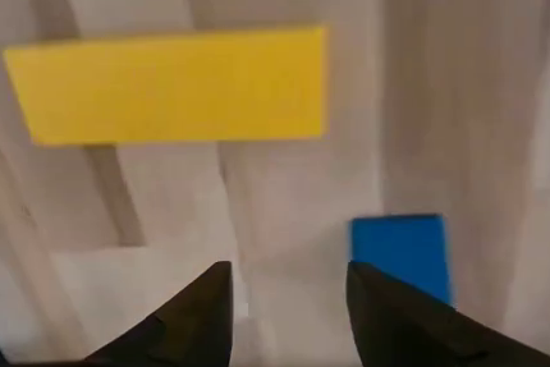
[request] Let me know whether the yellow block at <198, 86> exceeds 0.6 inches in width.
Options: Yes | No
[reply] Yes
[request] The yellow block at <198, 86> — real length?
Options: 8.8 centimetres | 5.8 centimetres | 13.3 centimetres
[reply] 8.8 centimetres
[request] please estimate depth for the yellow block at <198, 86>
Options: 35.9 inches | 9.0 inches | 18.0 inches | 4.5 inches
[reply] 4.5 inches
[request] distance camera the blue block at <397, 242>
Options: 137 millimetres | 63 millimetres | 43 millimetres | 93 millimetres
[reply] 137 millimetres
